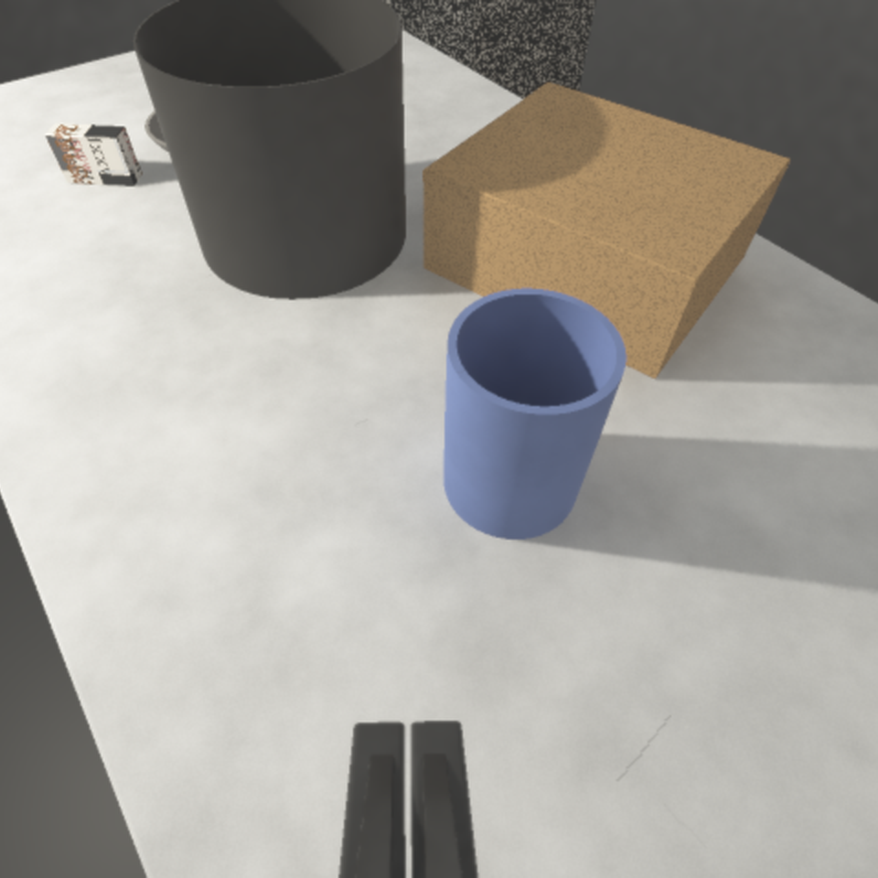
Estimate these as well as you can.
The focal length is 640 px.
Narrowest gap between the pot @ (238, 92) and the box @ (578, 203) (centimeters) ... 2.1
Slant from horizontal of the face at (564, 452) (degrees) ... 89
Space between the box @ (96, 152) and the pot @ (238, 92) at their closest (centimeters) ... 7.9
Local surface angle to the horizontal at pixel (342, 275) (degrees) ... 90
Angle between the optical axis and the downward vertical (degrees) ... 38
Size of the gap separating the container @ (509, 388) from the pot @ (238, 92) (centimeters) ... 14.4
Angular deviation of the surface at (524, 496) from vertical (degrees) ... 1
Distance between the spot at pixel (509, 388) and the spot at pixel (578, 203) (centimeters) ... 12.2
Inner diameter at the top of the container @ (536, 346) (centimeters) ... 6.4
